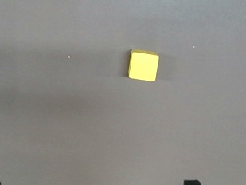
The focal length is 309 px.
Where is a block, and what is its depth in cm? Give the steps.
Position in the image: (143, 64)
Edges: (129, 64), (158, 67)
Size in pixels = sqrt((158 - 129)^2 + (67 - 64)^2) = 29 px
Real size: about 5.3 cm
Depth = focal length * real size / size in pixels = 309 * 5.3 / 29 = 56.5 cm
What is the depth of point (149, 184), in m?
0.677
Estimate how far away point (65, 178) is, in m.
0.680
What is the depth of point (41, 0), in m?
0.599
